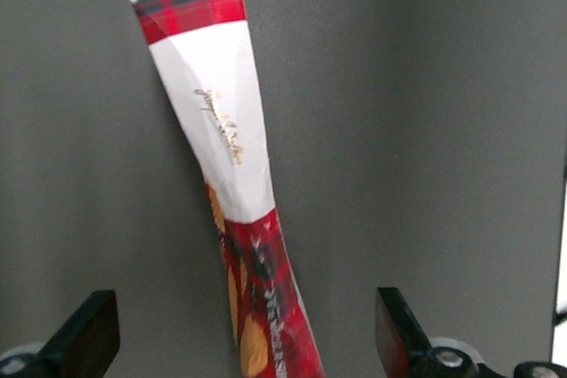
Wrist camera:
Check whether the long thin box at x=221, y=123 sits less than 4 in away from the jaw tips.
yes

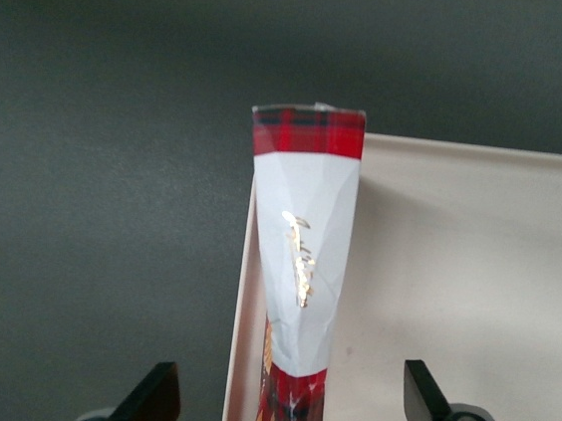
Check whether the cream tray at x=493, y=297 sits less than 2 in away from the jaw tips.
no

